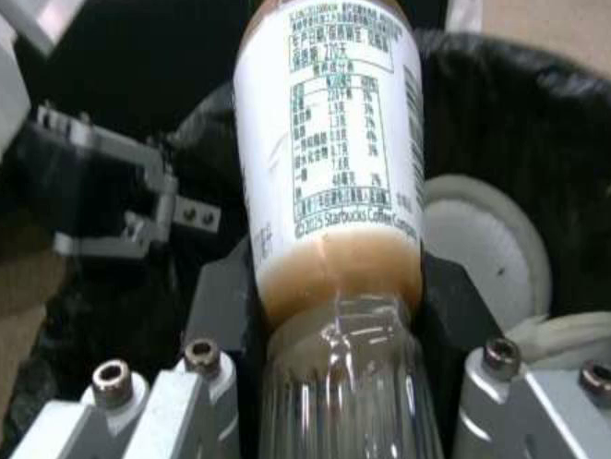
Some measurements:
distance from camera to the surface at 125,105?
62.7cm
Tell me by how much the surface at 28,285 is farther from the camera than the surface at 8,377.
12.4cm
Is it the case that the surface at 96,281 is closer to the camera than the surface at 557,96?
no
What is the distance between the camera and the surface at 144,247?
19.2cm
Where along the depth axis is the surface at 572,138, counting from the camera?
16.3cm
